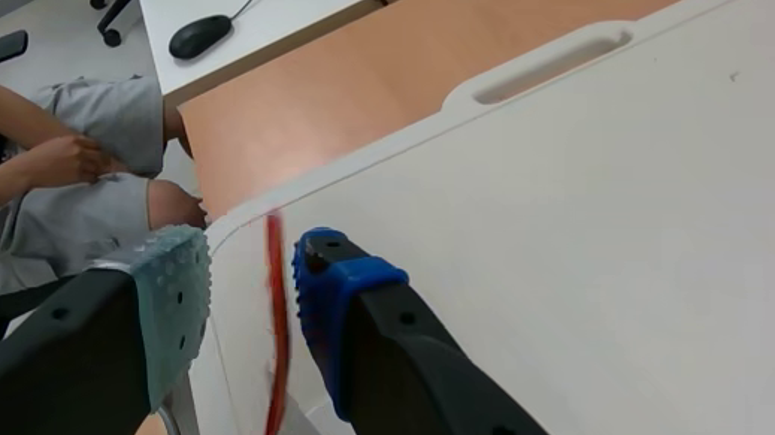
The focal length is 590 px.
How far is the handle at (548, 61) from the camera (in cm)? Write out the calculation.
Real size ≈ 12.9 cm
Opposite edges: (446, 108), (632, 24)
Size in pixels = √((632 - 446)² + (108 - 24)²) = 204 px
Depth = focal length · real size / size in pixels = 590 · 12.9 / 204 = 37.3 cm
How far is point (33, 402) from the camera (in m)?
0.076
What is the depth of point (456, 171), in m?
0.347
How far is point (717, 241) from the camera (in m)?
0.277
